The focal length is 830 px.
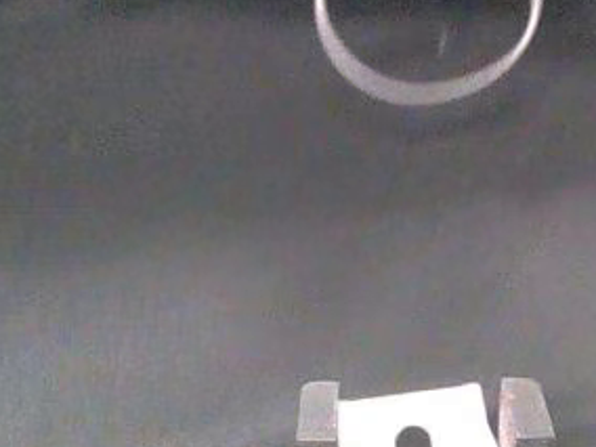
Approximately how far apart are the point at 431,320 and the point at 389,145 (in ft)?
0.265

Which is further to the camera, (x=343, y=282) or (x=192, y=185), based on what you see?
(x=192, y=185)

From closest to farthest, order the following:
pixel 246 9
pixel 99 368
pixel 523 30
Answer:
pixel 99 368 → pixel 523 30 → pixel 246 9

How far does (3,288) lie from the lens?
0.302 meters

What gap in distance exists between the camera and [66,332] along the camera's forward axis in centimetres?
28.6

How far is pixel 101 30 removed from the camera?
0.393 metres

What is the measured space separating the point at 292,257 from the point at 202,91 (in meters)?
0.100

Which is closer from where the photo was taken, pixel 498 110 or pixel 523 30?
pixel 498 110

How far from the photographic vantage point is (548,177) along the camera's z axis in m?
0.303

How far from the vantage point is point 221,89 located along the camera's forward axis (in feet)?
1.167

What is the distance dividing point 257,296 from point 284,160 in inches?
2.50

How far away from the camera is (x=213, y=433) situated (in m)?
0.257

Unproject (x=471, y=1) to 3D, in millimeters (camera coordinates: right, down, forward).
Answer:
(81, -104, 373)

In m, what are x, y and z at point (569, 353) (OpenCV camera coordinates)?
(0.084, 0.040, 0.257)

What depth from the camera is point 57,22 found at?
0.402 m

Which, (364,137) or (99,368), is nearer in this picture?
(99,368)

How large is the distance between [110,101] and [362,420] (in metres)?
0.241

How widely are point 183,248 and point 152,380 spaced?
51 millimetres

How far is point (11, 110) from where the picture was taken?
1.190 feet

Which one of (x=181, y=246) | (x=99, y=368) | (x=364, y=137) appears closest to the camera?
(x=99, y=368)

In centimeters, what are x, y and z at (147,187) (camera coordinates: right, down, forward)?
(-5.7, -1.4, 32.3)

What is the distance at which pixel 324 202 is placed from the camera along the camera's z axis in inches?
12.12
